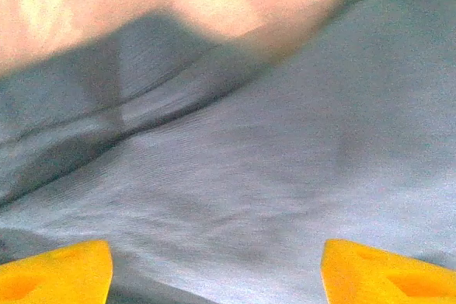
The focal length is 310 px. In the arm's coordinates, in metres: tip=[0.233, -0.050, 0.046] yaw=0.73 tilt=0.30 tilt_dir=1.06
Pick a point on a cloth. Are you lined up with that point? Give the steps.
Cloth: pixel (156, 141)
Going straight down, the gripper lands at: (191, 199)
Offset right in the image ≈ -0.013 m
Offset up in the image ≈ 0.026 m
Image right, in the arm's axes = (cos(yaw), sin(yaw)) = (cos(0.73), sin(0.73)) = (0.745, 0.667)
Image up, in the arm's axes = (-sin(yaw), cos(yaw)) = (-0.667, 0.745)
Move = offset right × image right + offset up × image up = -0.013 × (0.745, 0.667) + 0.026 × (-0.667, 0.745) = (-0.027, 0.011) m
Target = tip + move = (0.233, -0.050) + (-0.027, 0.011) = (0.206, -0.039) m
Length of the move = √((-0.027)² + 0.011²) = 0.029 m
Lined up (within 0.02 m)? 0.029 ≥ 0.02, so no
